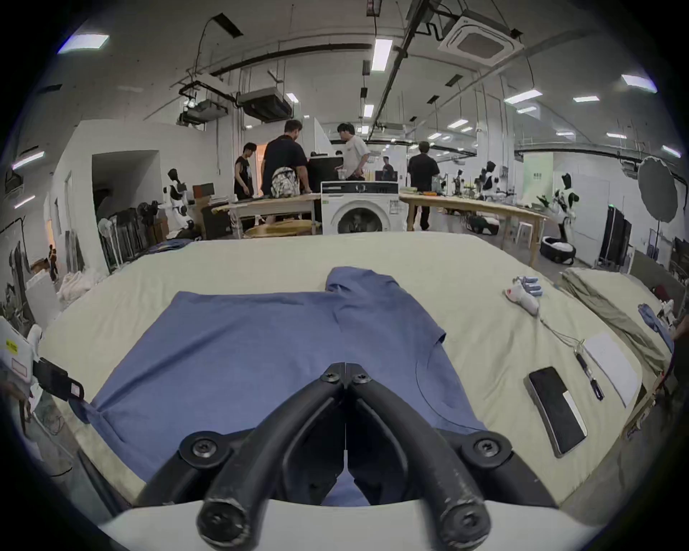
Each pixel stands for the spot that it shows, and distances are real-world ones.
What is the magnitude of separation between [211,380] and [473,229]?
4630 mm

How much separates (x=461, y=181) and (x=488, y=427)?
7.130 meters

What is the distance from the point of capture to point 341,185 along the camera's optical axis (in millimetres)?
1419

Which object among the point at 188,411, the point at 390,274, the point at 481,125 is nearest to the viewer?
the point at 188,411

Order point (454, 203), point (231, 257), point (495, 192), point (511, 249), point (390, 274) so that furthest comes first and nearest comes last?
point (495, 192) > point (511, 249) > point (454, 203) > point (231, 257) > point (390, 274)

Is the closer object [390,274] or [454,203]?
[390,274]

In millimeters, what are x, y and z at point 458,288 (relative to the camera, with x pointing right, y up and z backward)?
(315, -35, -504)

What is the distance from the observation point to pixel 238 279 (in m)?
0.585

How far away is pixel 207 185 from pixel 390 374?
20.566 feet

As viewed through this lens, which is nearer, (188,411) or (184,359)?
(188,411)

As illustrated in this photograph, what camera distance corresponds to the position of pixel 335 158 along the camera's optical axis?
9.509ft

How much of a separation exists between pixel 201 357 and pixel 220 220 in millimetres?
4112

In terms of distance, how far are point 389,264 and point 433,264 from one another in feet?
0.524

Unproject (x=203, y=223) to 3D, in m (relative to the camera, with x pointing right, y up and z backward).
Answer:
(-2.750, 1.021, -3.286)

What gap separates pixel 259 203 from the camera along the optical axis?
1551mm

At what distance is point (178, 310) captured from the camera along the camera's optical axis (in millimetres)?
414

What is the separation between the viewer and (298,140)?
5351 mm

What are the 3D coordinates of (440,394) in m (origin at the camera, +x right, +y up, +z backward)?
(0.134, -0.167, -0.234)

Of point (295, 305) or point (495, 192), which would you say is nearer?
point (295, 305)

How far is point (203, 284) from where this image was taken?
1.795 ft

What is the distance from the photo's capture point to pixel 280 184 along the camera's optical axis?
161.5cm

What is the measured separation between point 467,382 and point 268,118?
709.6 centimetres

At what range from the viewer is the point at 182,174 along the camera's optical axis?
149.56 inches
